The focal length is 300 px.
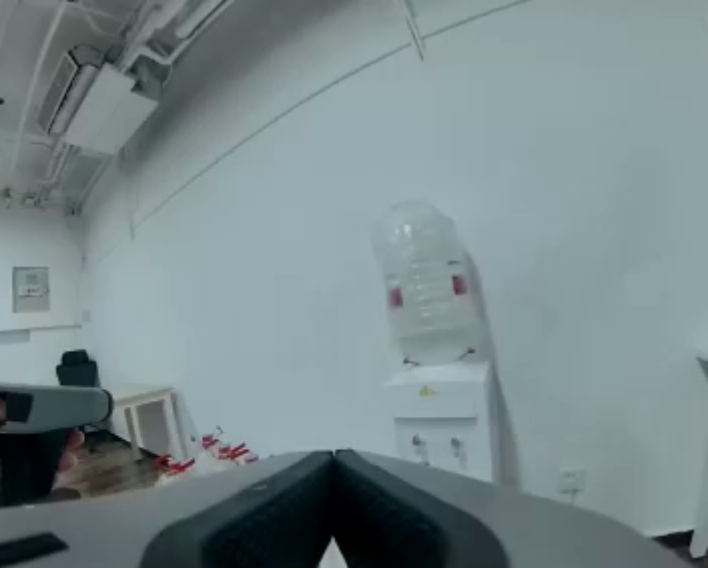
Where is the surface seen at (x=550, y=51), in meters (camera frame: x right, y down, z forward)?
(0.761, -0.901, 0.903)

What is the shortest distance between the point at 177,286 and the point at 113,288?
133.6cm

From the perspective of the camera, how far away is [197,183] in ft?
6.059

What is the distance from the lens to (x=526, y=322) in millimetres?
953

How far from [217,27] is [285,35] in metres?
0.902

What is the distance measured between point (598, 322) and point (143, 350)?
9.657 ft

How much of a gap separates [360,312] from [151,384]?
2031 mm

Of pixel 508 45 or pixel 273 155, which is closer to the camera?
pixel 508 45

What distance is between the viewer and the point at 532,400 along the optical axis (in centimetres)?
92.5

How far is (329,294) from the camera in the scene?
4.351 feet

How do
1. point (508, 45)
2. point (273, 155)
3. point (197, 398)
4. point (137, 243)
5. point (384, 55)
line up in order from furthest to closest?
point (137, 243)
point (197, 398)
point (273, 155)
point (384, 55)
point (508, 45)

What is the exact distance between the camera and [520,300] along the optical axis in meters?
0.965

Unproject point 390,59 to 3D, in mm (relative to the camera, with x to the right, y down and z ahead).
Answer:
(172, -1028, 1218)

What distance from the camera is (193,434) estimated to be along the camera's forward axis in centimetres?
183.5

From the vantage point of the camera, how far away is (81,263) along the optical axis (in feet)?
10.274

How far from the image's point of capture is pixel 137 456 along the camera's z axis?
222.0cm

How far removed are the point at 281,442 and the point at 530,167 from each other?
1.657 metres

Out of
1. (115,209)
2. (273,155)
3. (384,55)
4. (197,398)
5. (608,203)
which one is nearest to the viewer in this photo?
(608,203)

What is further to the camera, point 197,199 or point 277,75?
point 197,199

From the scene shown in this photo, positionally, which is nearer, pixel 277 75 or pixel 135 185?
pixel 277 75

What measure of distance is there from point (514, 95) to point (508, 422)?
1.198m

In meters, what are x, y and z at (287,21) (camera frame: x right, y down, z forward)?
(-0.386, -1.624, 1.522)

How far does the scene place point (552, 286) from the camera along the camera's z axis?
91.7 cm
